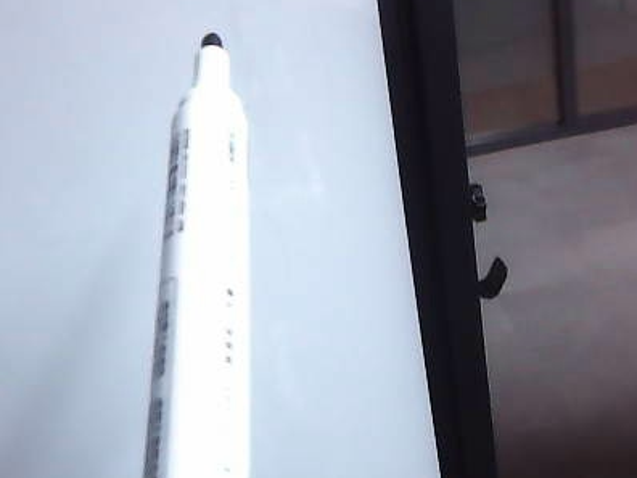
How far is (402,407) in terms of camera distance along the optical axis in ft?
1.706

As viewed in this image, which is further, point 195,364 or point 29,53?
point 29,53

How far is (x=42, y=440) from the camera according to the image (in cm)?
50.0

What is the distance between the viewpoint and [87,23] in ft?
1.312

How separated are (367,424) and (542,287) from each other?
1.774 m

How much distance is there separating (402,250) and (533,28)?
2.770 metres

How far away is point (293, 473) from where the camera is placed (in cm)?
53.3

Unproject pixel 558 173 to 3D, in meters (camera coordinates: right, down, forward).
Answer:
(0.910, -0.246, 2.894)

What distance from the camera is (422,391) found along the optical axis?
51.6cm

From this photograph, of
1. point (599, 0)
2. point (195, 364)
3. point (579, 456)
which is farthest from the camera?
point (599, 0)

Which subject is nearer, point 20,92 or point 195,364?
point 195,364

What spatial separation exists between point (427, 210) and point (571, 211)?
228.0cm

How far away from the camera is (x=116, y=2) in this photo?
398 millimetres

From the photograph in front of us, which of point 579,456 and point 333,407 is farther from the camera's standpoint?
point 579,456

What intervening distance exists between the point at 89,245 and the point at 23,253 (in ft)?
0.136

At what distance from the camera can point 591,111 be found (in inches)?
123.32

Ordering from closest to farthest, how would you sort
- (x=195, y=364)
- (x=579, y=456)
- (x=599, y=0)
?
(x=195, y=364) < (x=579, y=456) < (x=599, y=0)

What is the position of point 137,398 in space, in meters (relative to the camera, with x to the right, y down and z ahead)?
(-0.126, 0.110, 0.495)

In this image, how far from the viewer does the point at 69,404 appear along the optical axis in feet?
1.612

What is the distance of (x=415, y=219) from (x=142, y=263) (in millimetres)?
173

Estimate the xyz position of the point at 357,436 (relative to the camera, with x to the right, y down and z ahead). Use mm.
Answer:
(29, 144, 526)

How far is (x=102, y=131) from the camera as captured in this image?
1.385 ft
